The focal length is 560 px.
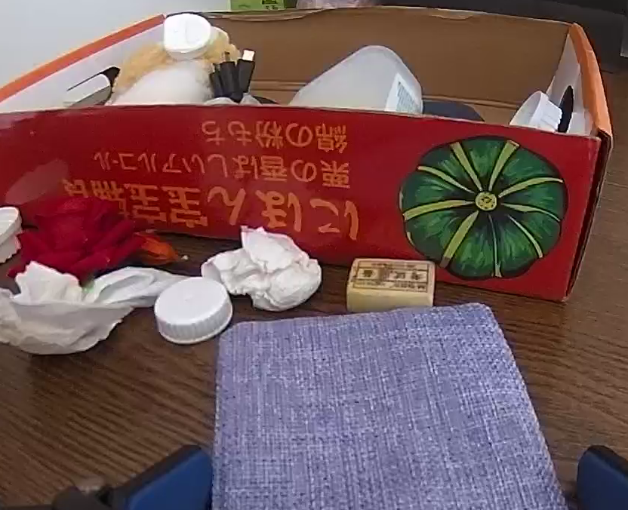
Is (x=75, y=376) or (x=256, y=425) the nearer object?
(x=256, y=425)

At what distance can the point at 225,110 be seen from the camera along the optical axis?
205 millimetres

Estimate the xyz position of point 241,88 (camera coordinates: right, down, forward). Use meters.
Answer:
(-0.042, -0.093, 0.302)

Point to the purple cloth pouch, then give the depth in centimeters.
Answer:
[389, 438], 13.9 centimeters

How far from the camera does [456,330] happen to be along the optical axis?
0.573 ft

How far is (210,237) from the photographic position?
0.249 meters

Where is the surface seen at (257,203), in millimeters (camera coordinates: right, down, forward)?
(-23, -21, 227)

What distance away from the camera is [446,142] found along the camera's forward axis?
18.2 centimetres

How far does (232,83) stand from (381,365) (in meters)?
0.194

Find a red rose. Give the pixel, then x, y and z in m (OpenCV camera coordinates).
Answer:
(75, 238), at (-0.098, -0.009, 0.215)

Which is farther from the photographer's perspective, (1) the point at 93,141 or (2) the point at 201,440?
(1) the point at 93,141

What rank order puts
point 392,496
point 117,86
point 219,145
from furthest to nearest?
point 117,86
point 219,145
point 392,496

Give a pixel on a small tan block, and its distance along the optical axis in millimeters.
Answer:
(392, 285), 202 millimeters

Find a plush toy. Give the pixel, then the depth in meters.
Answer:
(169, 72), 0.290 meters

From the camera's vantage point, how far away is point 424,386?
15.2 centimetres

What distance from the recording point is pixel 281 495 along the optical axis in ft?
0.418

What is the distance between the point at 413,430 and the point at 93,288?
13.3 cm

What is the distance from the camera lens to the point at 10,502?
150 mm

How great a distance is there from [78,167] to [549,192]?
20.7 cm

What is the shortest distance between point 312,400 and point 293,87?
0.336 meters

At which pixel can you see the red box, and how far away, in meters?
[282,196], 0.220 meters

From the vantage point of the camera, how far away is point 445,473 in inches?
5.02
